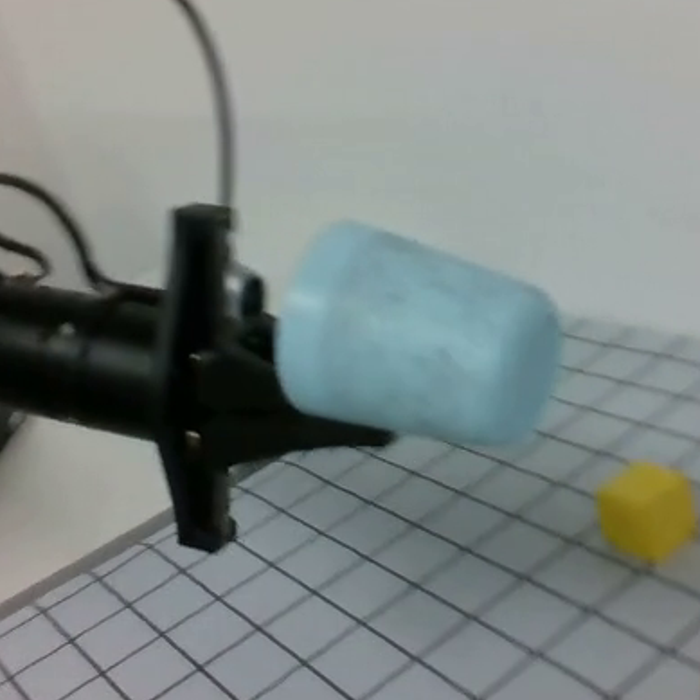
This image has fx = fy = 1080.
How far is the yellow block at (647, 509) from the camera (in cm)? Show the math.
Real span ≈ 5.0 cm
Endpoints: (608, 541), (686, 479)
Span in pixels = √((686 - 608)² + (541 - 479)²) = 100 px
Depth = focal length · real span / span in pixels = 1080 · 5.0 / 100 = 54.0 cm
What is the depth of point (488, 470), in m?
0.64
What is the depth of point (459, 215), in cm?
83.5
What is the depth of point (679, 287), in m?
0.72
